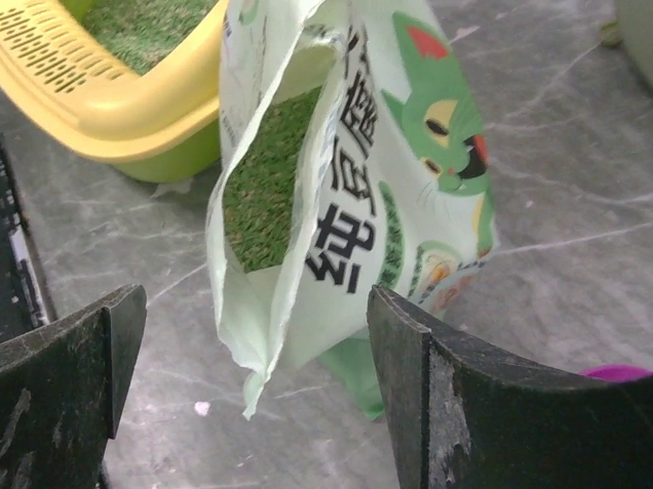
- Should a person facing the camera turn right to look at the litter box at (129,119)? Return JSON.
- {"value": "yes"}
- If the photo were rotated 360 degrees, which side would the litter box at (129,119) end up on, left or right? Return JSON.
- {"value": "left"}
